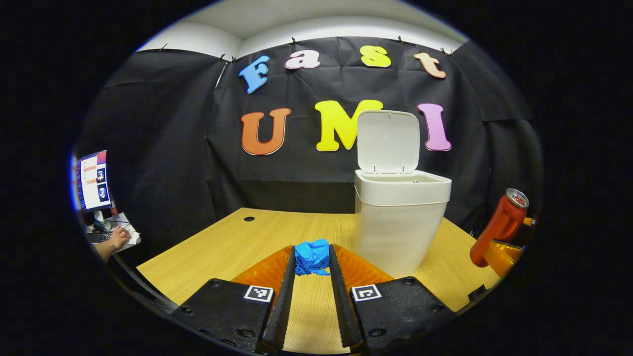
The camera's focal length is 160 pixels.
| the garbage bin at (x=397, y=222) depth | 0.238 meters |
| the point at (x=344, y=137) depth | 0.705 meters |
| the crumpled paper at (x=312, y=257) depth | 0.128 meters |
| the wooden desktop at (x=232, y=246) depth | 0.431 meters |
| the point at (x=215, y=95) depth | 0.747 meters |
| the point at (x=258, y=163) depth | 0.791 meters |
